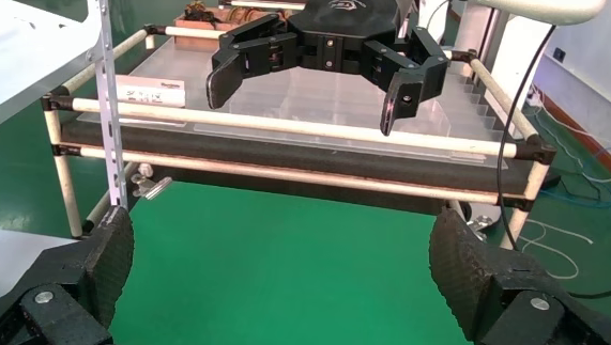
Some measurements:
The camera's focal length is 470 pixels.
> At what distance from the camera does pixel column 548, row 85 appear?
339.0 centimeters.
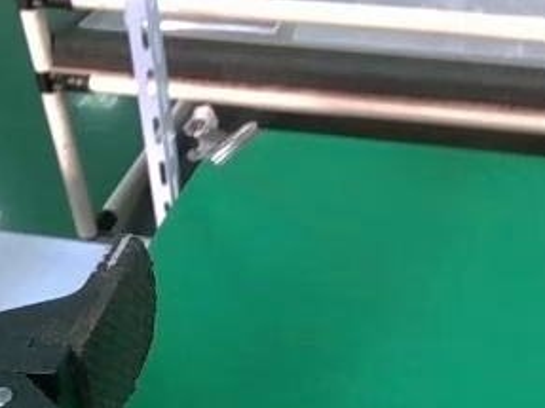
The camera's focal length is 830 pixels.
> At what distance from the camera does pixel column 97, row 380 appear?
12.8 centimeters.
